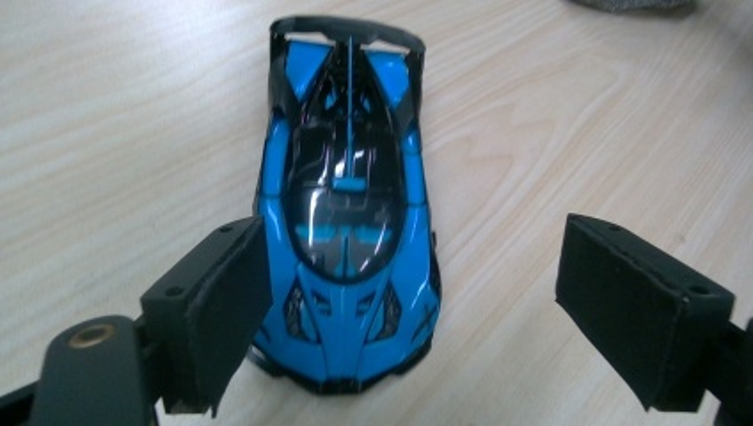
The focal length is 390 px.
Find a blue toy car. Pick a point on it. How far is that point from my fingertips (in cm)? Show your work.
Where the fingertips would meet: pixel (409, 238), depth ≈ 11.4 cm
Blue toy car: pixel (347, 332), depth ≈ 12.5 cm
Ahead = object depth - fingertip depth = 12.5 - 11.4 = 1.1 cm
Right of the fingertips ≈ -1.9 cm
Down from the fingertips ≈ 3.1 cm
Total distance = √(ahead² + right² + down²) = √(1.1² + (-1.9)² + 3.1²) = 3.8 cm
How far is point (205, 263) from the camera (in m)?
0.071
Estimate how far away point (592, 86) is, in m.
0.237
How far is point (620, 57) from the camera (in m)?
0.257
